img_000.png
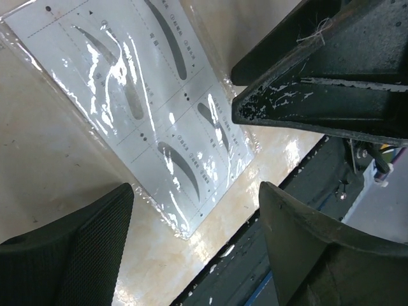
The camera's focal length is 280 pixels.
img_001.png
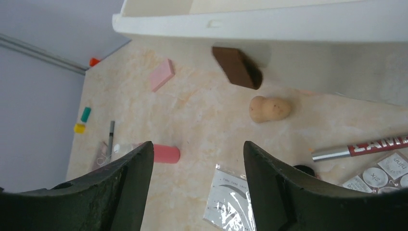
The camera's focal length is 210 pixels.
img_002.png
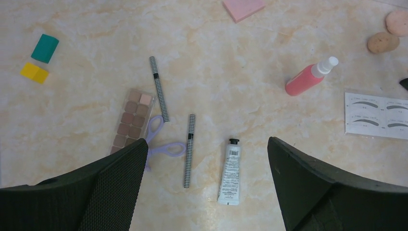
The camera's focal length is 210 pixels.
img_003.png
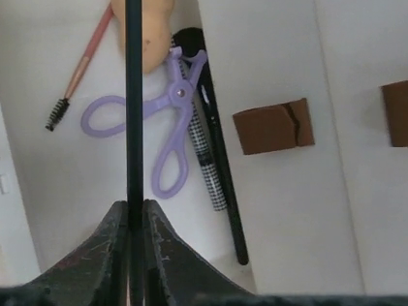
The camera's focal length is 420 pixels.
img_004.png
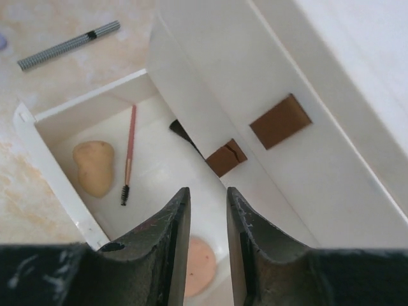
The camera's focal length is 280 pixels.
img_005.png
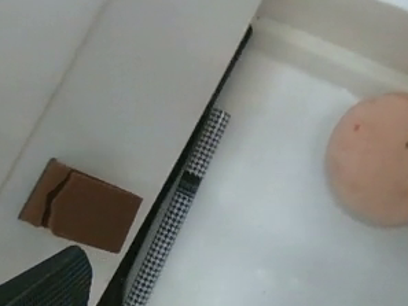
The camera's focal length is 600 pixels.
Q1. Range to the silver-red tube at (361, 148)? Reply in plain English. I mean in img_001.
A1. Estimated at 22.6 centimetres.

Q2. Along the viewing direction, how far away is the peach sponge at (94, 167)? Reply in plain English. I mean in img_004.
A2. That's 26.9 centimetres.

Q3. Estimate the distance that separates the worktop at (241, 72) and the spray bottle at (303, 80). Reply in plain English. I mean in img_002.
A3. Somewhere around 11.6 centimetres.

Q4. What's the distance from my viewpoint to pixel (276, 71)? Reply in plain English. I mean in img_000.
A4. Close to 12.4 centimetres.

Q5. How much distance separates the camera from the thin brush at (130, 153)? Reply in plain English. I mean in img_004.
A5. Its depth is about 31.5 centimetres.

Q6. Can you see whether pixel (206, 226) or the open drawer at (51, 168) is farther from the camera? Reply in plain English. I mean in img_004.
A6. Pixel (206, 226) sits farther back.

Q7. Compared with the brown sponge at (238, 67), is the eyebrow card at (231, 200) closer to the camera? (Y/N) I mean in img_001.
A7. N

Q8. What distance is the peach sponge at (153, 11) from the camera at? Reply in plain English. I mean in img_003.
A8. Close to 24.9 centimetres.

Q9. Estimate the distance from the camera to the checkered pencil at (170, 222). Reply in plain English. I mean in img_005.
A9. That's 29.0 centimetres.

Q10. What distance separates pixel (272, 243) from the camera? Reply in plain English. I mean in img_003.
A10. Close to 22.2 centimetres.

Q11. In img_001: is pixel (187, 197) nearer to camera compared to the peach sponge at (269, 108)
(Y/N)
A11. N

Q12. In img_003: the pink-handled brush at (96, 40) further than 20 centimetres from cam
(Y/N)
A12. Y

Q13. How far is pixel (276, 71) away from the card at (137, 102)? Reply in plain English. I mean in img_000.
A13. The distance is about 7.2 centimetres.

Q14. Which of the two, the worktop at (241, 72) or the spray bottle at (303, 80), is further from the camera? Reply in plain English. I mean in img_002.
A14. My answer is the worktop.

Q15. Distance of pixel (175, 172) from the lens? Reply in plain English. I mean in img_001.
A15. Approximately 40.4 centimetres.

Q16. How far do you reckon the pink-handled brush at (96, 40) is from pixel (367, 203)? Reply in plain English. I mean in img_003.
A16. I'd say 18.5 centimetres.

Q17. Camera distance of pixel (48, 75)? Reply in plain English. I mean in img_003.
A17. Maybe 24.9 centimetres.

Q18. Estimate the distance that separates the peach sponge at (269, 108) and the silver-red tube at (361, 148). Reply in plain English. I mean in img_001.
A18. approx 11.0 centimetres

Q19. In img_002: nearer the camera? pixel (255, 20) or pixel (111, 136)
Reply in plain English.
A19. It's pixel (111, 136).

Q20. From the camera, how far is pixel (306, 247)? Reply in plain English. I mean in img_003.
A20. The camera is 20.2 centimetres from pixel (306, 247).

